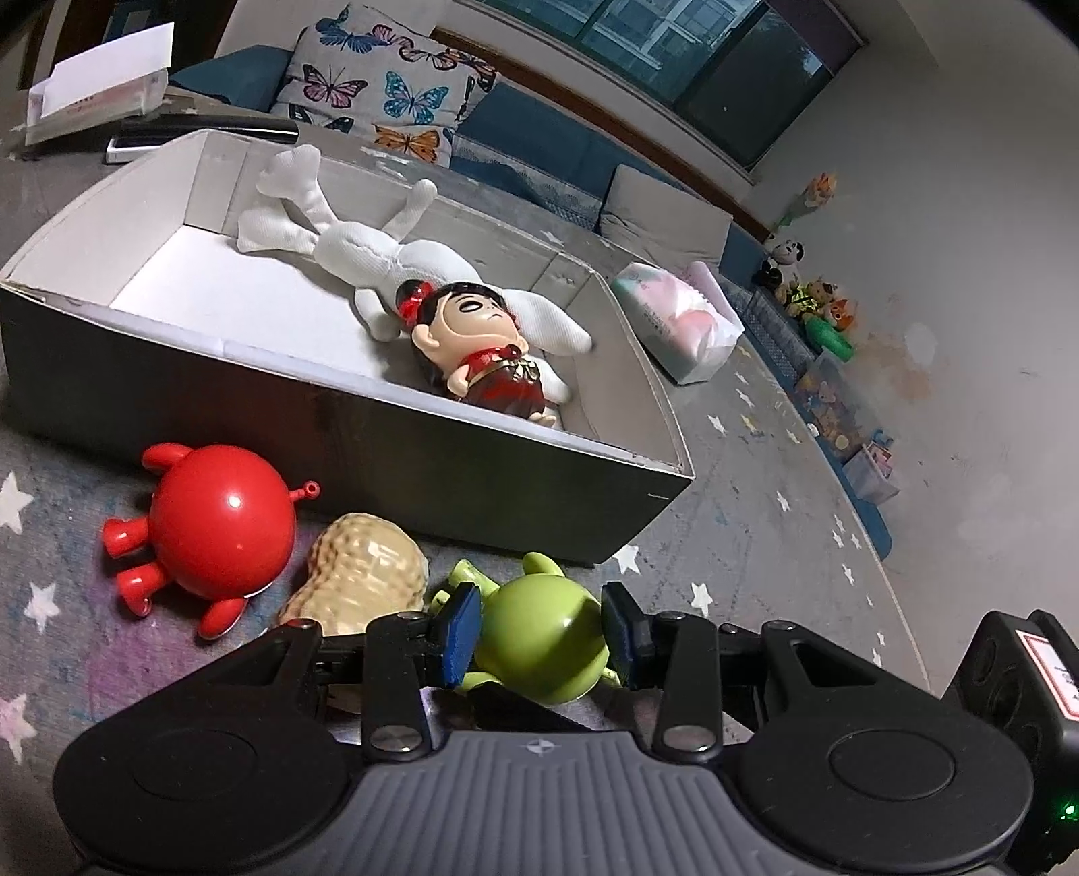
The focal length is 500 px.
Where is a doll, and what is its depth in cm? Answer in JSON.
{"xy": [486, 356], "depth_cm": 22.8}
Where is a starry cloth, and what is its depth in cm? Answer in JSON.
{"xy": [742, 511], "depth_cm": 37.9}
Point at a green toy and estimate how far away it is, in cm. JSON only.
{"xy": [543, 639], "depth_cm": 14.7}
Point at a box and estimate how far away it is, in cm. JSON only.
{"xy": [336, 431], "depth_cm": 14.8}
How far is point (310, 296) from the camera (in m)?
0.253
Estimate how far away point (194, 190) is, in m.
0.214
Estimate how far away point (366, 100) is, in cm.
111.6
